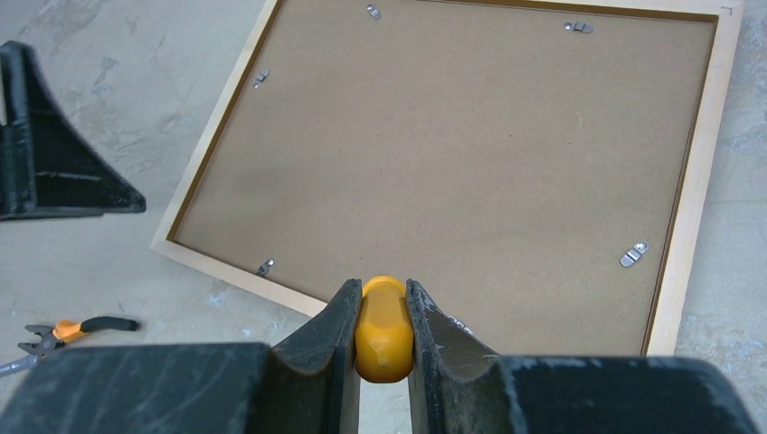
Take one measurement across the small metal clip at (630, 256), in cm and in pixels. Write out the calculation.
Physical span ≈ 2.4 cm
Edges: (622, 265), (645, 242)
Span in the image = √((645 - 622)² + (265 - 242)²) = 33 px
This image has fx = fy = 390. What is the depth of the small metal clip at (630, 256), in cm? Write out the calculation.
Distance from the camera = focal length · physical span / span in the image = 390 · 2.4 / 33 = 28.4 cm
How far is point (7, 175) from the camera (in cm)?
21.4
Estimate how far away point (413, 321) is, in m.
0.10
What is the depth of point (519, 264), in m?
0.30
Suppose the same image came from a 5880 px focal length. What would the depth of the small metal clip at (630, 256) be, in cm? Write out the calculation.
Distance from the camera = focal length · physical span / span in the image = 5880 · 2.4 / 33 = 427.6 cm
